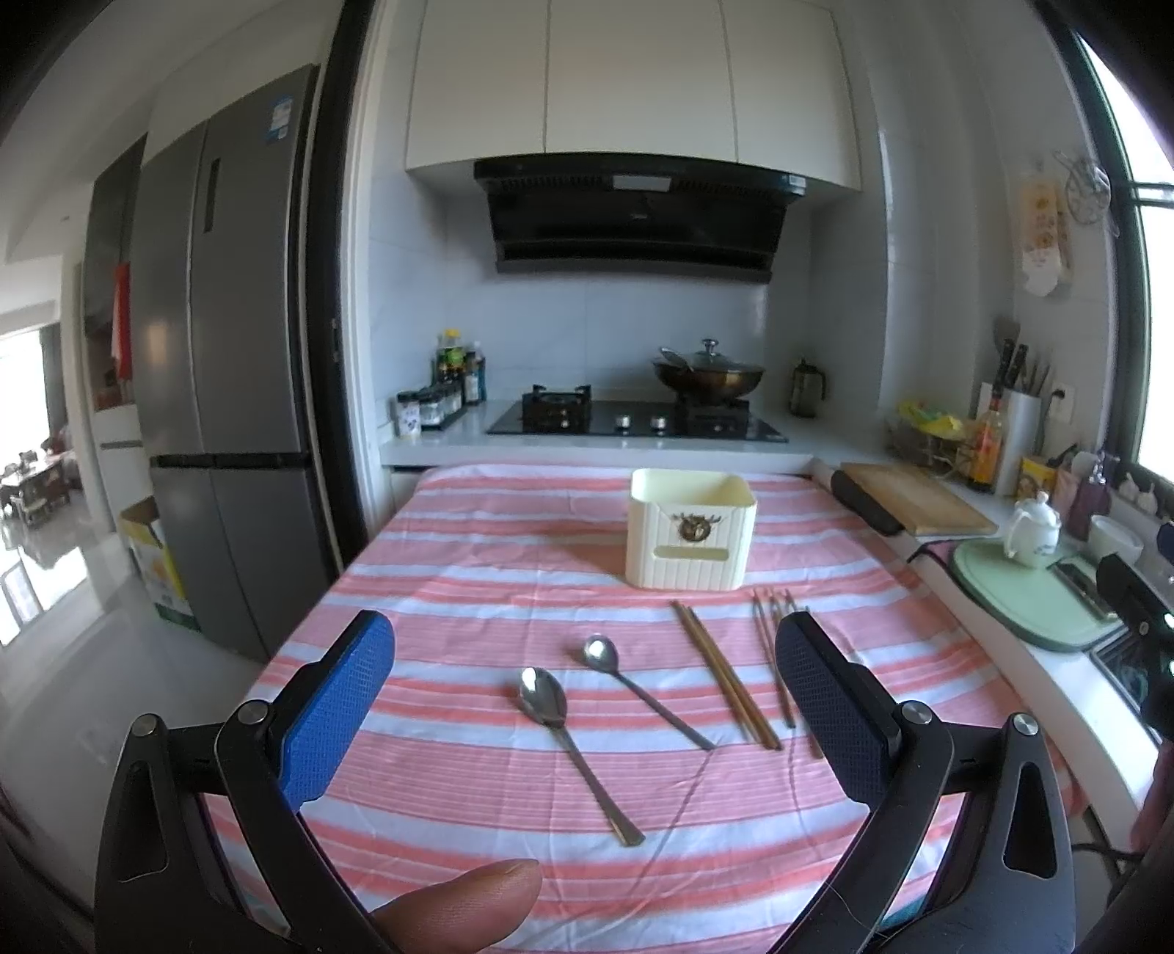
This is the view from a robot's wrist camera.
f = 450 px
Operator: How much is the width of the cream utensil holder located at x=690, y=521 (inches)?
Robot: 6.2 in
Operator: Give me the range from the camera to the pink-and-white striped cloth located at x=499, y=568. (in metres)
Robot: 0.627 m
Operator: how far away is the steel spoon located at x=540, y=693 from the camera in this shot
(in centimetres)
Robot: 38.6 cm
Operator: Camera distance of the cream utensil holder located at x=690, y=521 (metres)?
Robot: 0.541 m
